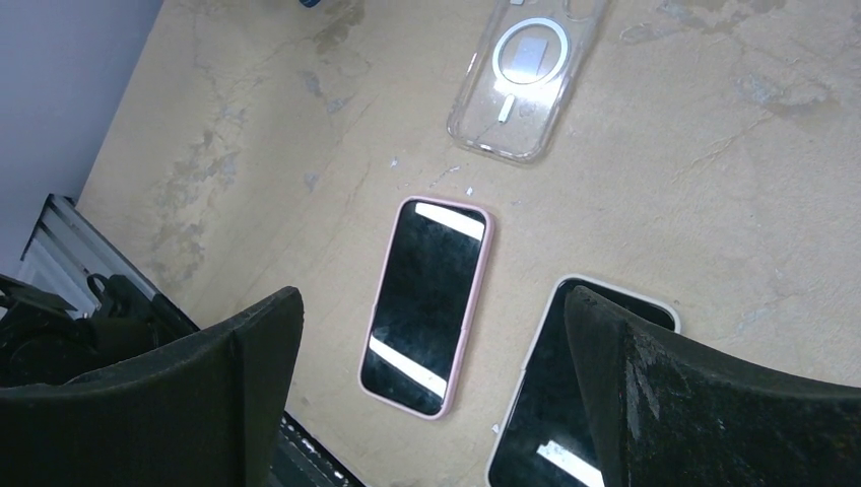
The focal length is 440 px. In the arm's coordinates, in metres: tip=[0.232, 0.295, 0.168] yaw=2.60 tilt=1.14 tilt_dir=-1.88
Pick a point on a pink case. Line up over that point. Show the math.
Pink case: at (413, 198)
Where the gripper would land: (540, 313)
Gap right in the image ≈ -0.088 m
Gap up in the image ≈ 0.086 m
Image right, in the arm's axes = (cos(yaw), sin(yaw)) = (cos(2.60), sin(2.60)) = (-0.857, 0.516)
Image up, in the arm's axes = (-sin(yaw), cos(yaw)) = (-0.516, -0.857)
Move = gap right × image right + gap up × image up = -0.088 × (-0.857, 0.516) + 0.086 × (-0.516, -0.857) = (0.031, -0.119) m
Target = tip + move = (0.232, 0.295) + (0.031, -0.119) = (0.263, 0.176) m
Length of the move = √(0.031² + (-0.119)²) = 0.123 m
Lined up before the move (within 0.02 m)? 0.123 ≥ 0.02, so no
